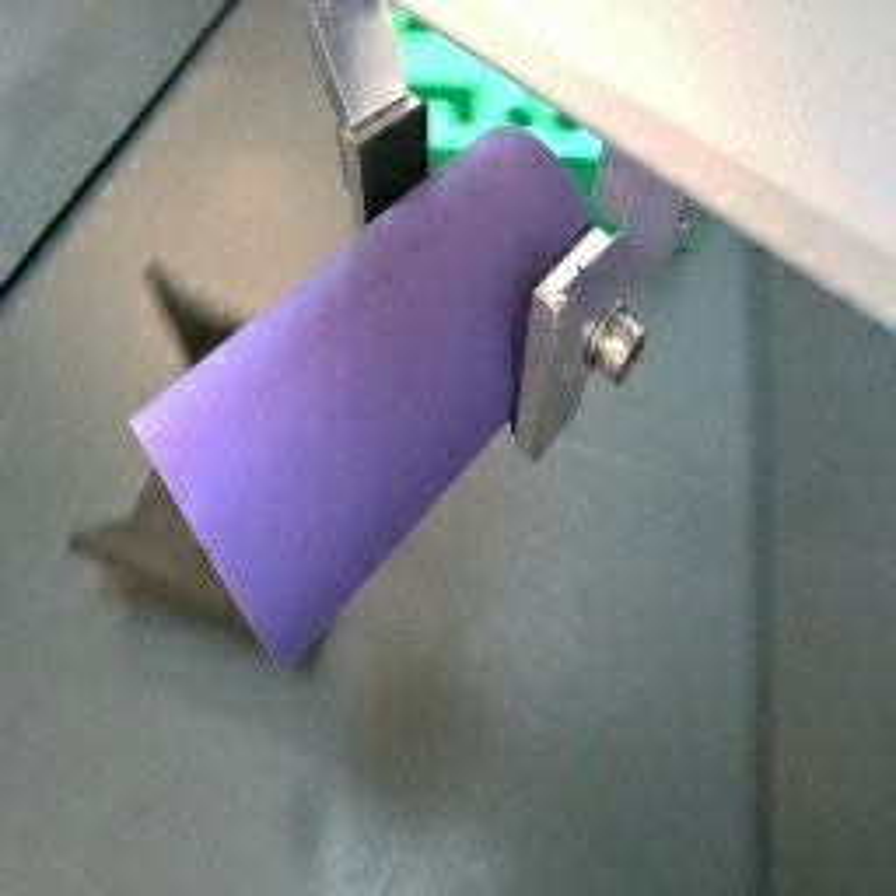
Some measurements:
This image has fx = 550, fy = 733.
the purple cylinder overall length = 8.5cm
